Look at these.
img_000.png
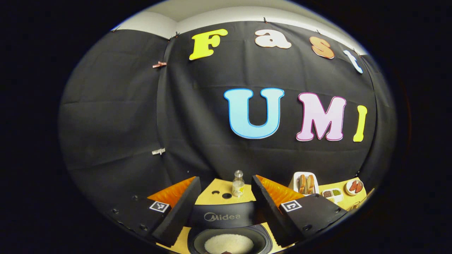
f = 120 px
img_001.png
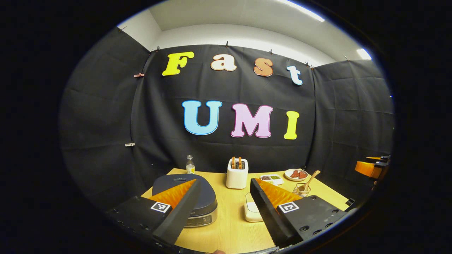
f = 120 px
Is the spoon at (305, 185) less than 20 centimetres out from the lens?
No.

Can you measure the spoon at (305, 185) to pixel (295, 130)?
65.0 centimetres.

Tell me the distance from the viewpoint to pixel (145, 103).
83.0 centimetres.

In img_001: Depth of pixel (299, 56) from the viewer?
84.6 centimetres.

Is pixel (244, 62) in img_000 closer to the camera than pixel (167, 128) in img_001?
Yes.

